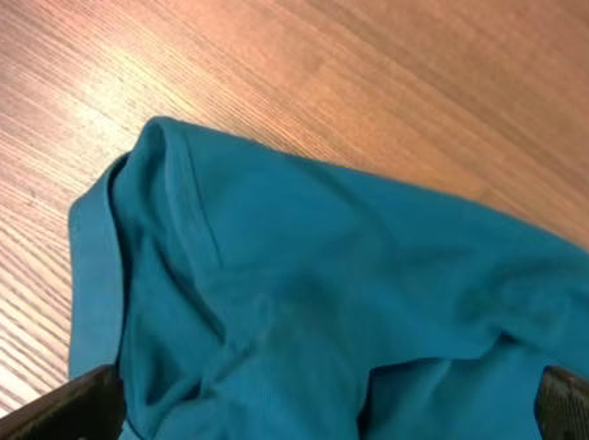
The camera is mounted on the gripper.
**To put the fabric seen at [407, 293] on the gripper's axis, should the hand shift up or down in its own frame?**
Down

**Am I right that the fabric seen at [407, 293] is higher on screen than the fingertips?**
Yes

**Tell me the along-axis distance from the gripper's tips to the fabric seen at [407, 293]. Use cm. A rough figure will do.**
About 19 cm

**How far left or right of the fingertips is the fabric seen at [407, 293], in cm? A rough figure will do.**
5 cm to the right

